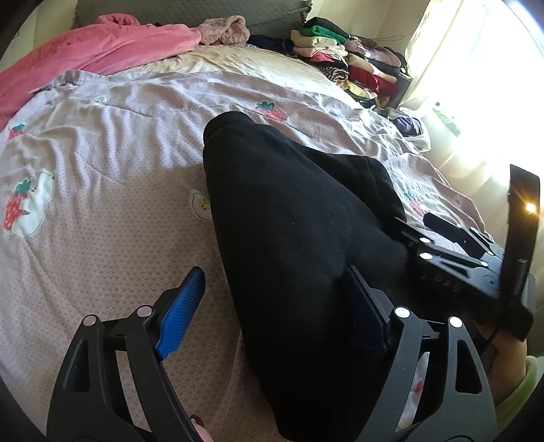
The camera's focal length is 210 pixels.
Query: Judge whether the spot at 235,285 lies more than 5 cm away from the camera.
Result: Yes.
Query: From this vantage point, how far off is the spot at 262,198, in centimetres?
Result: That's 12.7 cm.
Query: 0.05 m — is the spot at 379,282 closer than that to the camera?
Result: No.
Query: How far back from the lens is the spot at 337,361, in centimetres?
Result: 8.2 cm, roughly.
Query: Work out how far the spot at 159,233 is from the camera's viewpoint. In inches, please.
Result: Close to 5.7 in.
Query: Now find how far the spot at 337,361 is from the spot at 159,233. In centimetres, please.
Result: They're about 14.6 cm apart.
